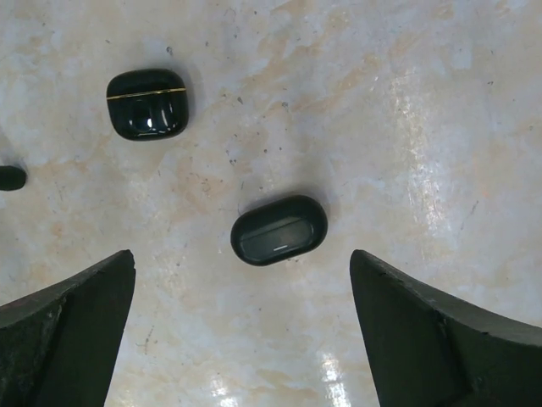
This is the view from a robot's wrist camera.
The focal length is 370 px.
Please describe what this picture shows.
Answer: Two small, glossy black objects with rounded corners, one of them marked by a gold line, rest on a pale mottled surface, with dark gripper fingers at the lower corners and part of another dark object at the left edge.
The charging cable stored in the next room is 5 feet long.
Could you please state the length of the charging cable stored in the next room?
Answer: The charging cable is 5 feet long.
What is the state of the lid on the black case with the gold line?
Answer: Shut
How far from the camera would you say the charging case near (x=278, y=231) is? Use inches. Round it. Format: JSON
Answer: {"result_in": 9}
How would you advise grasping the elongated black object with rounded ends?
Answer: Gently, across its narrower sides
